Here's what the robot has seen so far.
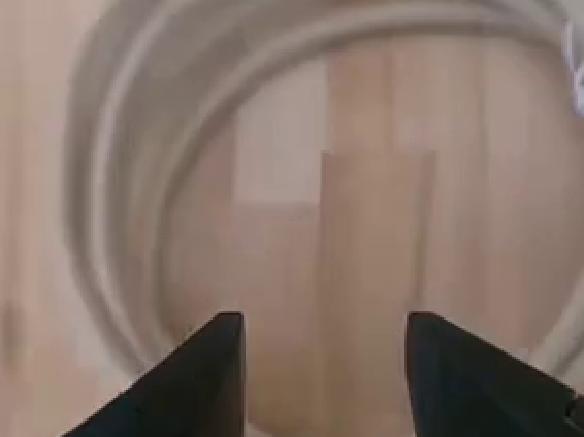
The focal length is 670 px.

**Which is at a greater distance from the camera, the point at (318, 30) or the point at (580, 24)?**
The point at (318, 30)

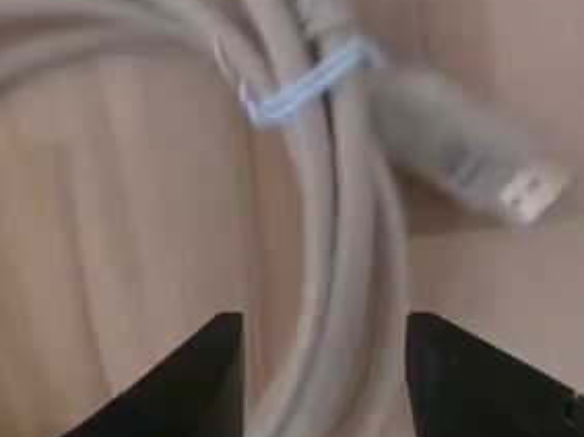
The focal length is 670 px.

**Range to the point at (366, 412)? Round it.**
6 in

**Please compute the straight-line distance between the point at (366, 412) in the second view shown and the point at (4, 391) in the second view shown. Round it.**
3 in

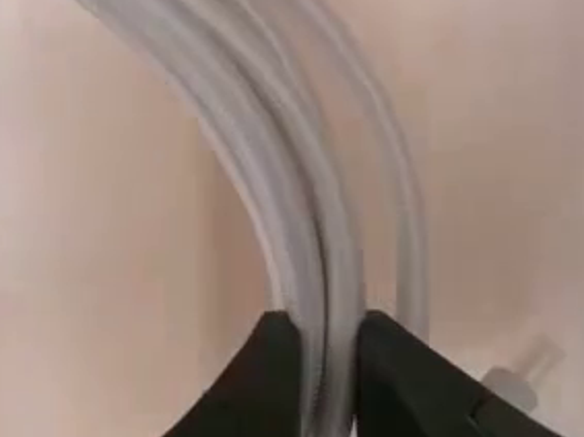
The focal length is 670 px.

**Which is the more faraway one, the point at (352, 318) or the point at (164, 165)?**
The point at (164, 165)

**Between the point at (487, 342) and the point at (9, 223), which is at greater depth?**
The point at (9, 223)

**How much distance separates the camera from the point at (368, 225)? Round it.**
6 in

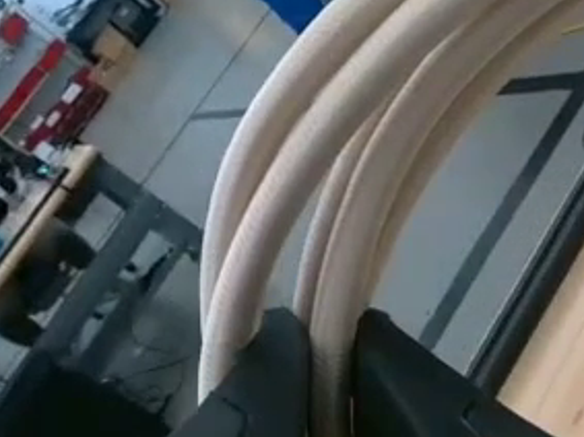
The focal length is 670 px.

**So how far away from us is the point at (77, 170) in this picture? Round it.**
94 in

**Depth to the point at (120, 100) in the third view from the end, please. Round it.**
6 in

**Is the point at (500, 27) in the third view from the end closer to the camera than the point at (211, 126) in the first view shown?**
Yes

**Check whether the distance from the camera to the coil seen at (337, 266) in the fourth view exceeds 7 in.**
No

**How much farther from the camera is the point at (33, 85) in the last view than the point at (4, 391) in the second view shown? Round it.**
194 in

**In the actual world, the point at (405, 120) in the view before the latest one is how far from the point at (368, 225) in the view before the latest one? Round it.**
1 in

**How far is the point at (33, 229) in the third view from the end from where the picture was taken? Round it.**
6 in

